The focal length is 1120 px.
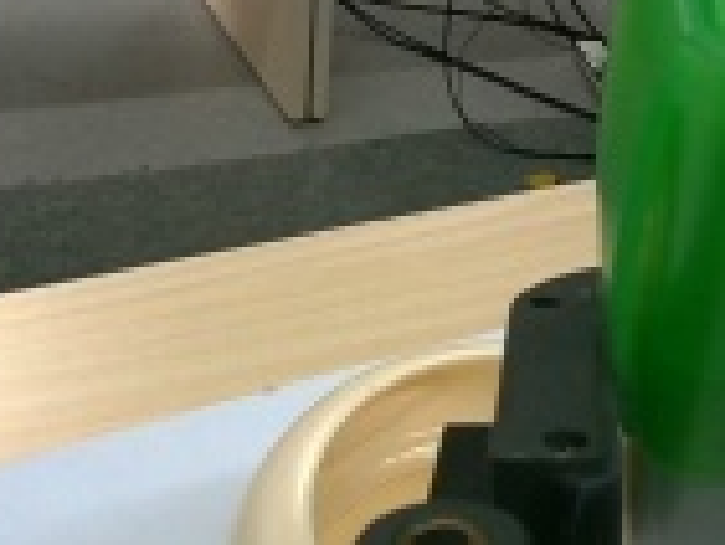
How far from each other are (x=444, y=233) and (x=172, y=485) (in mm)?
192

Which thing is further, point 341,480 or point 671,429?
point 341,480

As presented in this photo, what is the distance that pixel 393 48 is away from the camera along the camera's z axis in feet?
7.318

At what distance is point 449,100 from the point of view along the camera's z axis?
209.2 centimetres

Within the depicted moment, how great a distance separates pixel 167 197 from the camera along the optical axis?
1763 millimetres

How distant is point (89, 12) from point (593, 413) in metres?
2.247

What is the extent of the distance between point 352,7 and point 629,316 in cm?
232.6

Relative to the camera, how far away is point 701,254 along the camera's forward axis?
7.6cm

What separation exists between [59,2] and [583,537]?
7.536ft

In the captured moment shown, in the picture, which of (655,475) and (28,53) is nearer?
(655,475)

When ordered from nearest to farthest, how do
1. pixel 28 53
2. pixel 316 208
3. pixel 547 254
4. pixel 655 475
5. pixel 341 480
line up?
1. pixel 655 475
2. pixel 341 480
3. pixel 547 254
4. pixel 316 208
5. pixel 28 53

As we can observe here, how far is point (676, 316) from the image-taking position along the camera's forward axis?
0.264 feet

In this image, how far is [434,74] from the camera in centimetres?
216.1

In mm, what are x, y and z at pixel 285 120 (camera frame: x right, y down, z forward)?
(-120, -259, 1980)

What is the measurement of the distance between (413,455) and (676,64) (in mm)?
171

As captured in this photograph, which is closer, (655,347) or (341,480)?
(655,347)

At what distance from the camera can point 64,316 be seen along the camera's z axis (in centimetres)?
41.8

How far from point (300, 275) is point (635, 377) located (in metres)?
0.363

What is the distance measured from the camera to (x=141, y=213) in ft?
5.666

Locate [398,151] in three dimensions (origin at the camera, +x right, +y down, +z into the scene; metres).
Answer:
(0.069, -0.205, 1.933)

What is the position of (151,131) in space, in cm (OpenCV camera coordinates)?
(-32.4, -22.7, 190.9)

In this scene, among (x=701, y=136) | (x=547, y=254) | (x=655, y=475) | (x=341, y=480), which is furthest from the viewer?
(x=547, y=254)

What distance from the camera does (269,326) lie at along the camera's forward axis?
0.422 metres
